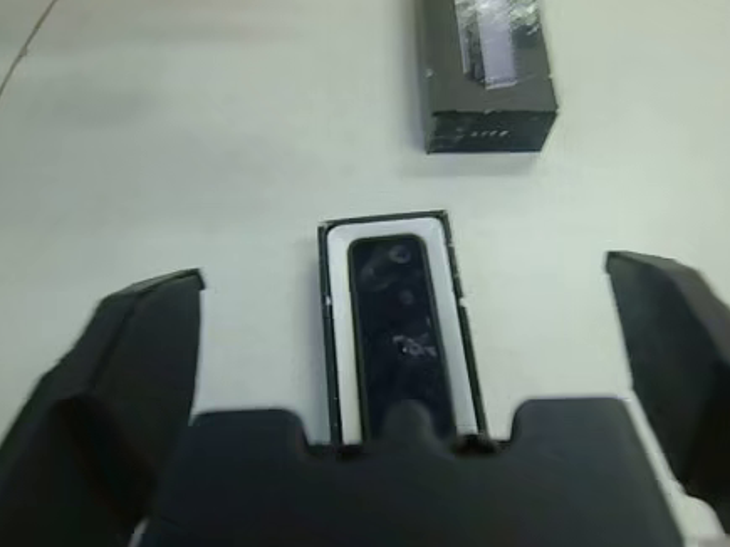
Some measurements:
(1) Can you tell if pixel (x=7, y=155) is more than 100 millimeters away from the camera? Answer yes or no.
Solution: Yes.
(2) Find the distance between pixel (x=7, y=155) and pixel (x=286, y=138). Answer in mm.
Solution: Approximately 114 millimeters.
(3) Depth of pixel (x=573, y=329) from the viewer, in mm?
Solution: Approximately 187 millimeters.
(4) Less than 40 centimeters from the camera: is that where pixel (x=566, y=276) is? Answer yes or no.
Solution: Yes.
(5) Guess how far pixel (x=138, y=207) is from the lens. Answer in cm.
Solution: Approximately 21.4 centimeters.
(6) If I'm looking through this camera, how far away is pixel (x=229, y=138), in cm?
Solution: Approximately 22.8 centimeters.
